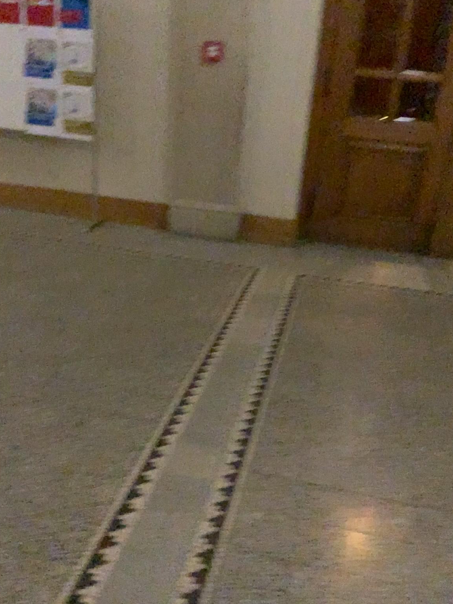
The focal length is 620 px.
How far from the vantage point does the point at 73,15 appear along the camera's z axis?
4.82 m

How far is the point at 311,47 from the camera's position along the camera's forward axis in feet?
15.8

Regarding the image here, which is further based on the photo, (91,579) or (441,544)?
(441,544)

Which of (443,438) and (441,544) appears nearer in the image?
(441,544)

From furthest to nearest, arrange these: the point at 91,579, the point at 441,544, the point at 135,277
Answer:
the point at 135,277 > the point at 441,544 > the point at 91,579

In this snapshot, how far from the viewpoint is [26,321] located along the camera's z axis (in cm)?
341

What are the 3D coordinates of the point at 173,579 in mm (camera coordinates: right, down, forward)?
(-153, 805, 1819)

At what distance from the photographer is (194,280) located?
4302 mm

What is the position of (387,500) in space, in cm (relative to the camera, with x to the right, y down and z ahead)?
(58, 71, 224)

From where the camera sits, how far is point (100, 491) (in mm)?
2152

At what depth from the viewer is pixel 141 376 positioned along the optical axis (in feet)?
9.67

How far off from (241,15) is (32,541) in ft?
13.6

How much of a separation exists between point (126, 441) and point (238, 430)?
466 millimetres

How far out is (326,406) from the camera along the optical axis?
2837 millimetres

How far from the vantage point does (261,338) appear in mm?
3480

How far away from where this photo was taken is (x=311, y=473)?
2.35 m

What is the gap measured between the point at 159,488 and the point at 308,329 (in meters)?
1.69

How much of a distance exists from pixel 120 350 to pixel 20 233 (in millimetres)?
2180

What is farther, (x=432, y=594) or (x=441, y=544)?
(x=441, y=544)

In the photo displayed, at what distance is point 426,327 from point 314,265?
125cm

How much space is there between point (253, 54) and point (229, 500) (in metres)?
3.79

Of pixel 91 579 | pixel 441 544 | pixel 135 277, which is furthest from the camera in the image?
pixel 135 277

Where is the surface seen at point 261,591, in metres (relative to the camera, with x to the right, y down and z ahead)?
(0.10, 0.83, 1.81)
